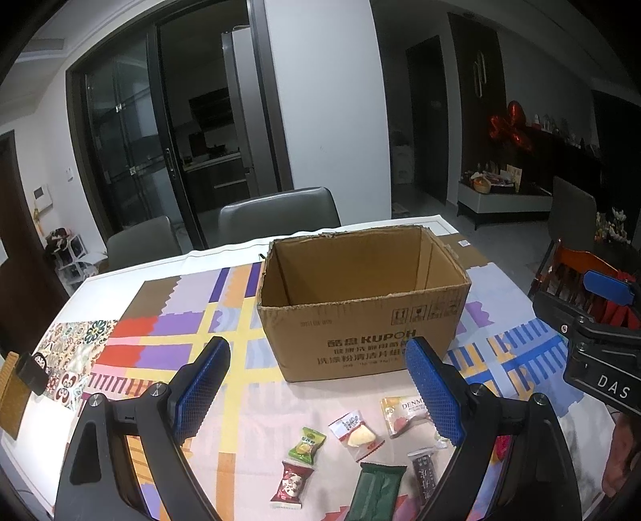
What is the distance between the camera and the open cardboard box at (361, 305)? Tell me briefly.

Close to 239 millimetres.

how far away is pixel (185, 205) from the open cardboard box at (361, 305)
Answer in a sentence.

My estimate is 1630 millimetres.

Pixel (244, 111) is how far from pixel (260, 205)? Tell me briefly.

Straight line: 1021 millimetres.

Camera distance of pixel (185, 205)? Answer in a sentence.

The camera is 1473 millimetres from pixel (185, 205).

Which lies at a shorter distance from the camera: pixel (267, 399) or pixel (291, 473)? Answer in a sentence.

The nearer one is pixel (291, 473).

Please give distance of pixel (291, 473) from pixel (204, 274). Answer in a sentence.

I'd say 542 millimetres.

